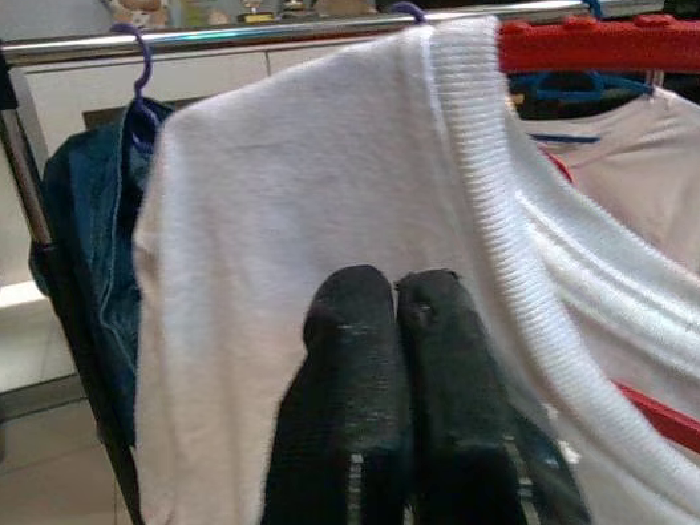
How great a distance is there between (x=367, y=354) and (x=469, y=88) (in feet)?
0.194

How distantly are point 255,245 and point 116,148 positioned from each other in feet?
1.370

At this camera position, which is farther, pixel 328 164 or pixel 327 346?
pixel 328 164

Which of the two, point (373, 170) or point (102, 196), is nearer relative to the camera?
point (373, 170)

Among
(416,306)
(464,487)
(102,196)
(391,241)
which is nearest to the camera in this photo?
(464,487)

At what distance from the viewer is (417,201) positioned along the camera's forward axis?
4.45 inches

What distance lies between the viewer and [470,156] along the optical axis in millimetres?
105

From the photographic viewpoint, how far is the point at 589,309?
133 mm

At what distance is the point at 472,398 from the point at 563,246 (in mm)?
79

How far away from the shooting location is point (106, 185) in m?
0.492

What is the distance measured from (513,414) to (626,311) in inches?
3.41

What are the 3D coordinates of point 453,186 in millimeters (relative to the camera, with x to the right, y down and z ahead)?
(21, -15, 108)

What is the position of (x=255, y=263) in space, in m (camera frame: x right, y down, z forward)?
(-0.023, 0.000, 0.131)

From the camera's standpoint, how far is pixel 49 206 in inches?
19.48

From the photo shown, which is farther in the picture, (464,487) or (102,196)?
(102,196)

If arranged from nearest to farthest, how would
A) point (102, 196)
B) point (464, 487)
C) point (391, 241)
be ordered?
point (464, 487) < point (391, 241) < point (102, 196)

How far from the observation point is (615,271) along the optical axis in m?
0.135

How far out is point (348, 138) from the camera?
113mm

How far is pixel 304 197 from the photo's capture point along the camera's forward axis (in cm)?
12.3

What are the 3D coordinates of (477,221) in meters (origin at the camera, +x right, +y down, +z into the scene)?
(0.025, -0.008, 0.107)

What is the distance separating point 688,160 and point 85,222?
24.78 inches

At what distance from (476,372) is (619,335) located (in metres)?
0.085

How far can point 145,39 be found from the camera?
0.475 metres
